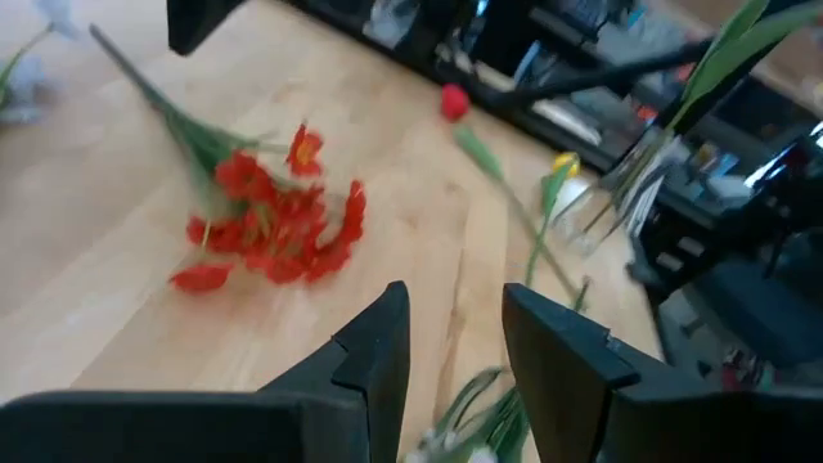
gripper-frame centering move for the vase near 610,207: right by 0.21 m and down by 0.08 m
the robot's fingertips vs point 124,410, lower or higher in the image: higher
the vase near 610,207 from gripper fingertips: 0.43 m
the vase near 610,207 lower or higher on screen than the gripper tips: higher
